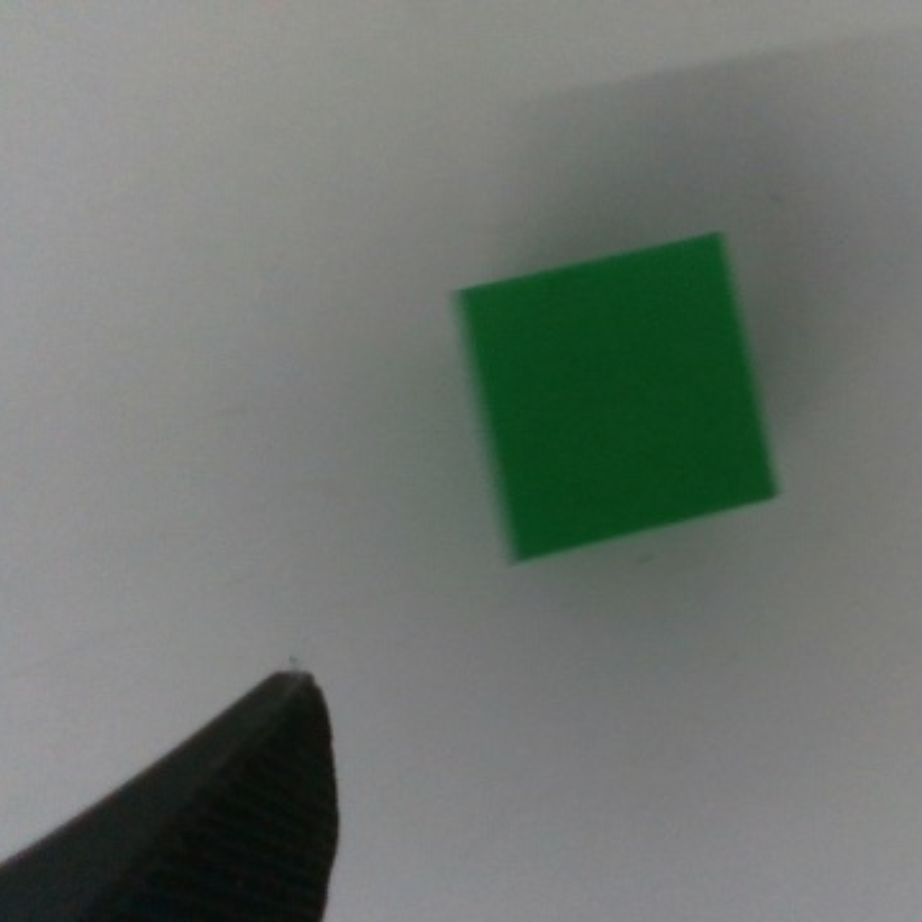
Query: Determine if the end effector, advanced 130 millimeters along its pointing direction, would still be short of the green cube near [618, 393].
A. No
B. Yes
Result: A.
